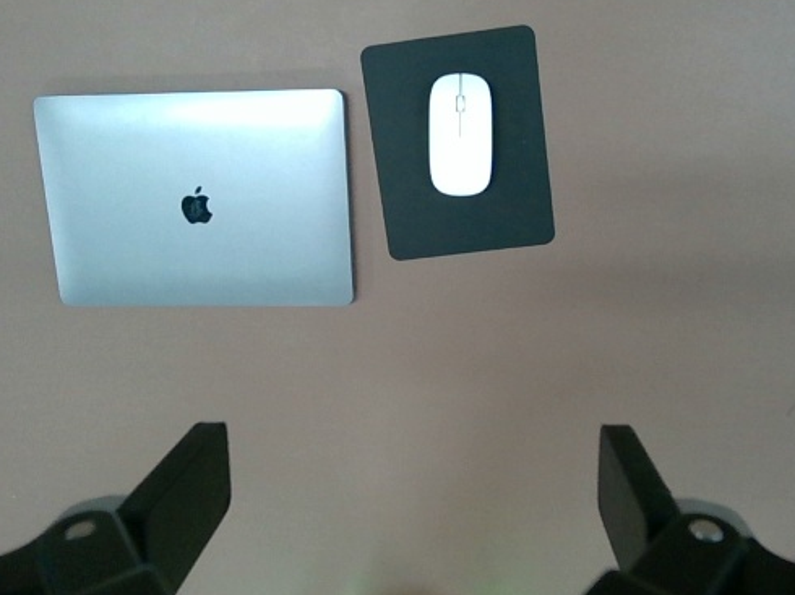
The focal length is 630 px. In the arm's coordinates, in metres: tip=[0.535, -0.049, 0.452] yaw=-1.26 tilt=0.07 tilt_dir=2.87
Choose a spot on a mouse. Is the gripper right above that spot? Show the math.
Mouse: at (459, 94)
Going straight down, the gripper lands at: (460, 214)
Error right in the picture ≈ 0.002 m
Error up in the picture ≈ 0.114 m
Picture right, in the arm's axes = (cos(yaw), sin(yaw)) = (cos(-1.26), sin(-1.26)) = (0.306, -0.952)
Picture up, in the arm's axes = (-sin(yaw), cos(yaw)) = (0.952, 0.306)
Move = error right × picture right + error up × picture up = 0.002 × (0.306, -0.952) + 0.114 × (0.952, 0.306) = (0.109, 0.033) m
New position = tip + move = (0.535, -0.049) + (0.109, 0.033) = (0.644, -0.016) m
Length of the move = √(0.109² + 0.033²) = 0.114 m
Lined up (within 0.02 m)? 0.114 ≥ 0.02, so no
